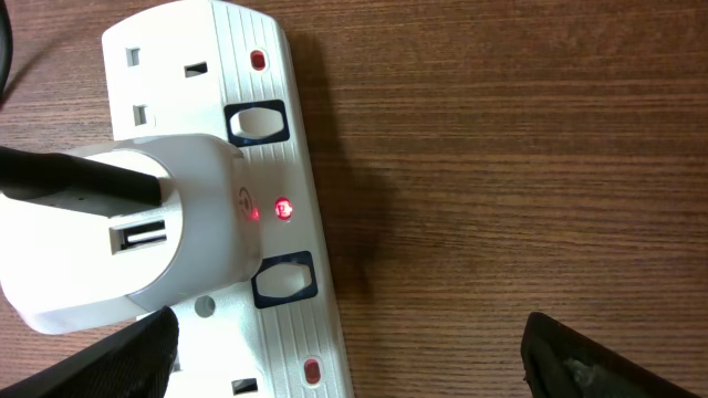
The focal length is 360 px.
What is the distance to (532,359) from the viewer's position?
0.091 m

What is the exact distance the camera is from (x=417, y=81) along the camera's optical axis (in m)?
0.139

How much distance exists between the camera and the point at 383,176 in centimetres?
13.8

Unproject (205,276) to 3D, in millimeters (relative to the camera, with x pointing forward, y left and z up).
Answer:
(89, 36, -20)

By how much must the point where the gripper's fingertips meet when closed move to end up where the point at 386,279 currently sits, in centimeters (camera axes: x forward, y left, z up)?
(4.0, -1.4, 0.4)

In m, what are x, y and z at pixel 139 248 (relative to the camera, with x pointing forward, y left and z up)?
(0.087, 0.051, -0.012)

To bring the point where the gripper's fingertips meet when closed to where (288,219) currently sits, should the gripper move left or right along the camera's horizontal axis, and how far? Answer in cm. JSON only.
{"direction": "left", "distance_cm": 2.1}

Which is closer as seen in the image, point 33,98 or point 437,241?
point 437,241

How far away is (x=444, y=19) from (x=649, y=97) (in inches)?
3.15

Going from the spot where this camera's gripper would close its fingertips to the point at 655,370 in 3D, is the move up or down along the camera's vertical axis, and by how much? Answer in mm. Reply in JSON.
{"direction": "down", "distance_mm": 24}

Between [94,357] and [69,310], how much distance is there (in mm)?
32

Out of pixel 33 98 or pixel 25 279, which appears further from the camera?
pixel 33 98

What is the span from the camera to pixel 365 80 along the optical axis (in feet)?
0.466

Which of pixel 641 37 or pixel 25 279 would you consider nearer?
pixel 25 279

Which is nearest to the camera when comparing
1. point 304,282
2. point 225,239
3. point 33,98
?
point 225,239

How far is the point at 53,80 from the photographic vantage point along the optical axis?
0.164 metres

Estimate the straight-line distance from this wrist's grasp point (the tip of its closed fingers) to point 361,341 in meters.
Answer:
0.043

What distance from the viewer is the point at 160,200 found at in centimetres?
8.5

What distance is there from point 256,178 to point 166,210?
0.122 feet

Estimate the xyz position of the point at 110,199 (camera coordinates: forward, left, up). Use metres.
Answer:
(0.073, 0.049, 0.000)

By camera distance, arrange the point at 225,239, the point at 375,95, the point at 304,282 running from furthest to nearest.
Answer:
the point at 375,95 → the point at 304,282 → the point at 225,239

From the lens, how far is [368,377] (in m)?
0.132

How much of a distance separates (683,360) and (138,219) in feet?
0.572

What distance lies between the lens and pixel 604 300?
0.409 ft

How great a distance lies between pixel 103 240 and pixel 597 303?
0.155 meters

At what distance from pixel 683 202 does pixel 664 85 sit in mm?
42

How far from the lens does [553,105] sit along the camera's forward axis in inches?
5.20
